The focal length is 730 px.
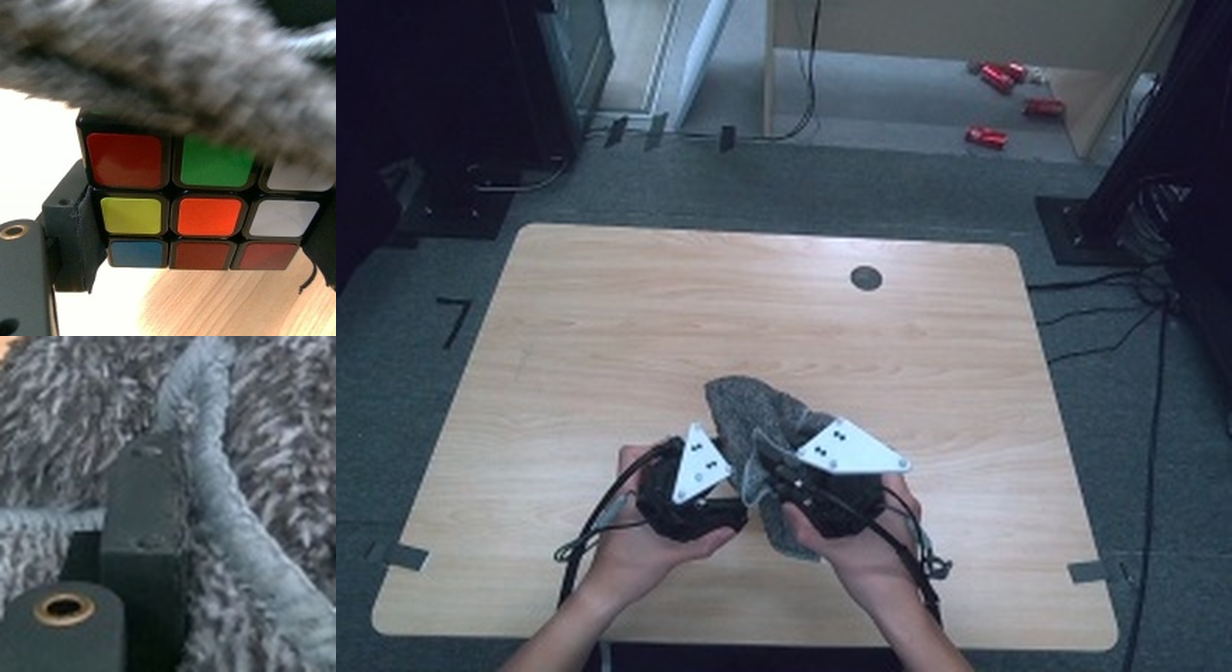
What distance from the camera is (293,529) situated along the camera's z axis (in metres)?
0.085

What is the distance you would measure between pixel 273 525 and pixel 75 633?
29mm

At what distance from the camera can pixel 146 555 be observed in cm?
7.4

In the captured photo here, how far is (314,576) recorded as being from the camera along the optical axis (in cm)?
8.4

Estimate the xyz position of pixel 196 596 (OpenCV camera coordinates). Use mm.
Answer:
(3, 10, 82)

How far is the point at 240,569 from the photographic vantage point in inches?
3.29

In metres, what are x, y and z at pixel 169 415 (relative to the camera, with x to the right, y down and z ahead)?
(0.000, -0.012, 0.097)

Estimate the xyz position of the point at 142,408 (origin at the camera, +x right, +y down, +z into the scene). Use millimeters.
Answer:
(-3, -13, 99)

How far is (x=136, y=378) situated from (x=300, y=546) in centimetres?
3.4

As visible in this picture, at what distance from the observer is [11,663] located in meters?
0.063

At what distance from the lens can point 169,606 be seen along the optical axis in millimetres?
75

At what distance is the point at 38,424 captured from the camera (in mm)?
95

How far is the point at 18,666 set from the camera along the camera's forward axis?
0.063 meters

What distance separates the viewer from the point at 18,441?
0.309 feet
